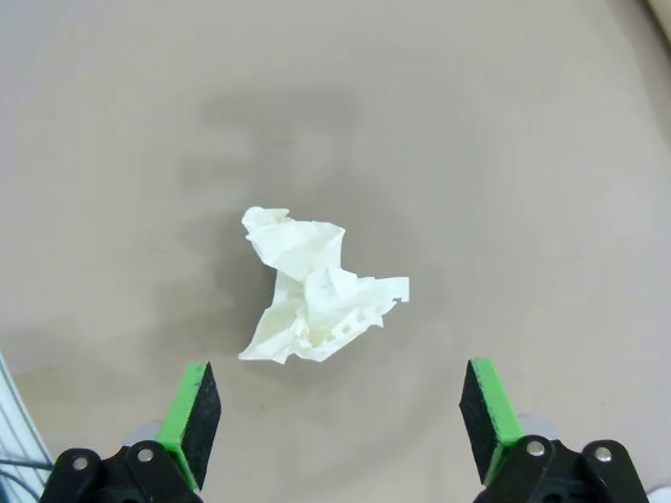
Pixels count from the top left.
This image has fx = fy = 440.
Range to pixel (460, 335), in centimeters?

It's about 25.1 cm away.

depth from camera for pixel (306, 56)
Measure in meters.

Maybe 0.215 m.

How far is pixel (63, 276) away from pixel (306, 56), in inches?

About 7.1 in, straight-line.

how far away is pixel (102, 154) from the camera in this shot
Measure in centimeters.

Roughly 20.8 cm from the viewpoint.

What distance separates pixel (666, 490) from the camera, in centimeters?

The camera is 30.7 cm from pixel (666, 490).

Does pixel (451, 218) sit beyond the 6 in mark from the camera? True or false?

true

